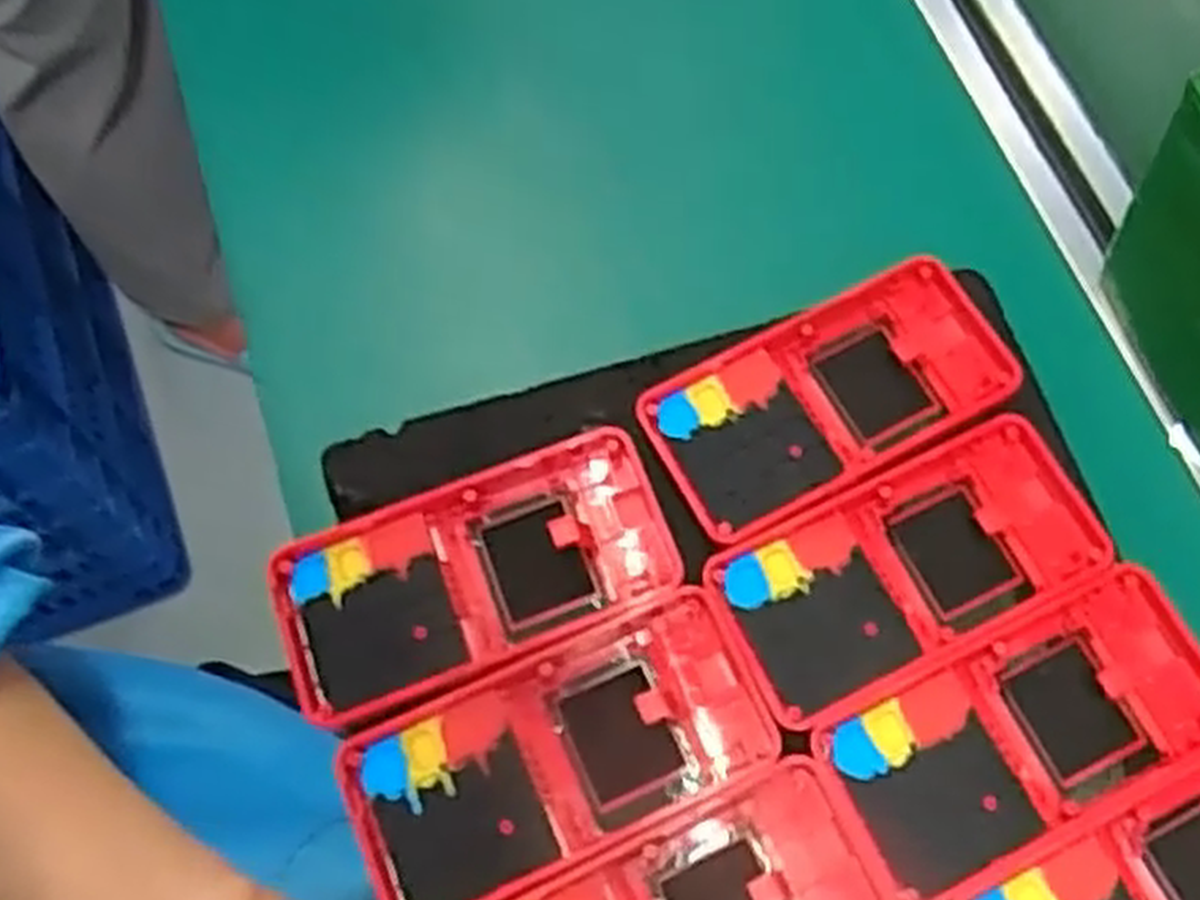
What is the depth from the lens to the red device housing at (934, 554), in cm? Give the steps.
Edge pixels: (747, 651), (1069, 477)
Actual size across the view ≈ 11.8 cm
Size in pixels = sqrt((1069 - 747)^2 + (651 - 477)^2) = 366 px
Focal length ≈ 1190 px
Depth = focal length * actual size / size in pixels = 1190 * 11.8 / 366 = 38.4 cm
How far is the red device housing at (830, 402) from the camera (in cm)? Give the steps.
Edge pixels: (672, 475), (988, 317)
Actual size across the view ≈ 12.0 cm
Size in pixels = sqrt((988 - 672)^2 + (475 - 317)^2) = 353 px
Depth = focal length * actual size / size in pixels = 1190 * 12.0 / 353 = 40.5 cm
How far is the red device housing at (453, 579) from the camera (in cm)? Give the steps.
Edge pixels: (286, 652), (657, 496)
Actual size across the view ≈ 12.8 cm
Size in pixels = sqrt((657 - 286)^2 + (652 - 496)^2) = 402 px
Depth = focal length * actual size / size in pixels = 1190 * 12.8 / 402 = 37.9 cm
